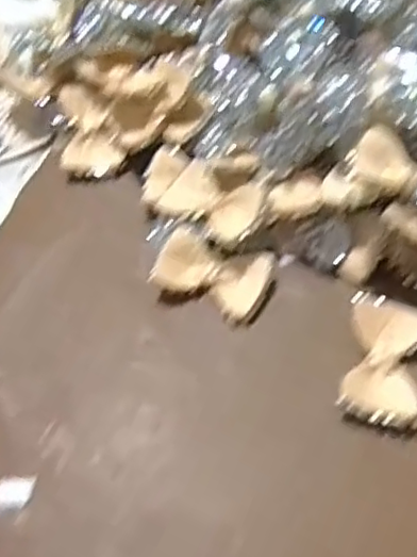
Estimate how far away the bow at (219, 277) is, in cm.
50.0
